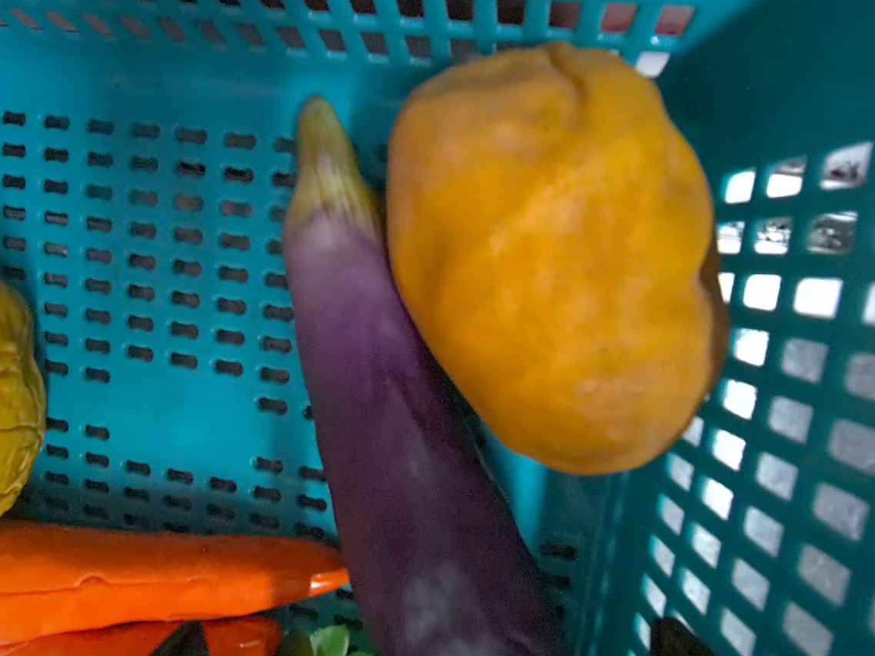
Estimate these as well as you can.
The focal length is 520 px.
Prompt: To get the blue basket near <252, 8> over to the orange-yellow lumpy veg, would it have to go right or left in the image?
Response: right

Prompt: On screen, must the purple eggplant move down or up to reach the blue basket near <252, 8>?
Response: up

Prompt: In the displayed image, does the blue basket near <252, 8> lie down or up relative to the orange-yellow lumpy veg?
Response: up

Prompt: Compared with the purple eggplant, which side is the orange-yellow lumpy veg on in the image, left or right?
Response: right

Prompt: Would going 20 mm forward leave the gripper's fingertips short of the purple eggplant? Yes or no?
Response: Yes.

